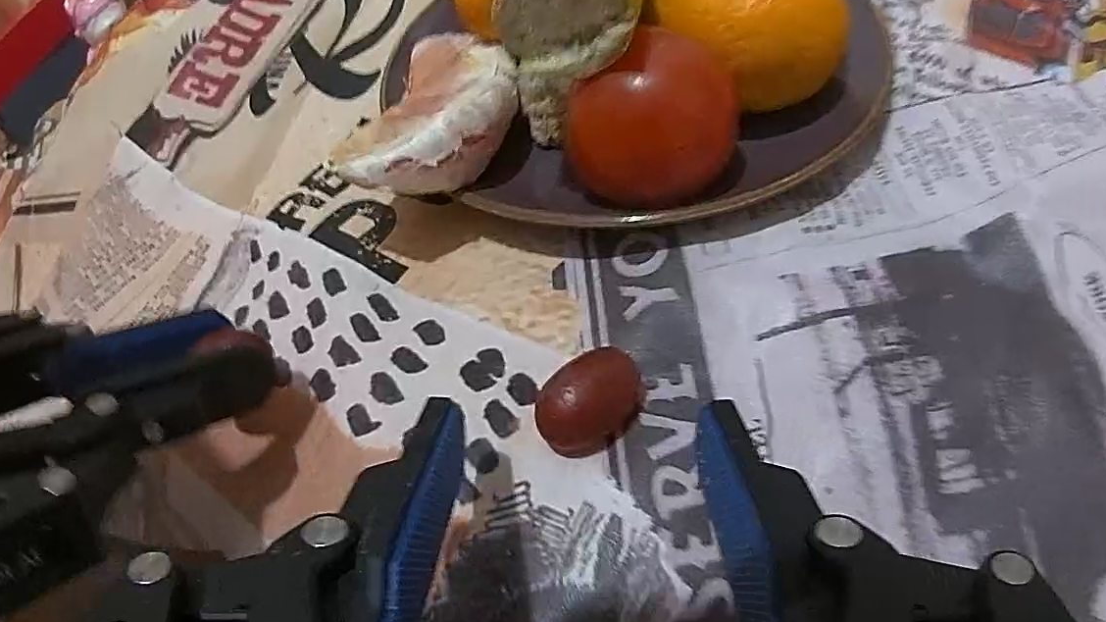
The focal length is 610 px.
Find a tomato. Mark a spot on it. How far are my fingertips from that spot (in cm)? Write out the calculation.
Where the fingertips would meet: at (581, 436), depth ≈ 12.9 cm
Tomato: at (655, 128), depth ≈ 14.6 cm
Ahead = object depth - fingertip depth = 14.6 - 12.9 = 1.7 cm
Right of the fingertips ≈ 1.8 cm
Down from the fingertips ≈ -7.1 cm
Total distance = sqrt(ahead^2 + right^2 + down^2) = sqrt(1.7^2 + 1.8^2 + (-7.1)^2) = 7.5 cm
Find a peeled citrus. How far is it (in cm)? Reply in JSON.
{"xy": [437, 130], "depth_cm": 16.2}
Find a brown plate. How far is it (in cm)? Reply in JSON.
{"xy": [874, 81], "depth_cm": 17.7}
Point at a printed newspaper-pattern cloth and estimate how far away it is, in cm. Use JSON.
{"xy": [1084, 229], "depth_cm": 14.4}
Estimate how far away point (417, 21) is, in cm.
24.3
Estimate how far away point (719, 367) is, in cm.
14.8
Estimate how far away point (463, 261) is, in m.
0.185
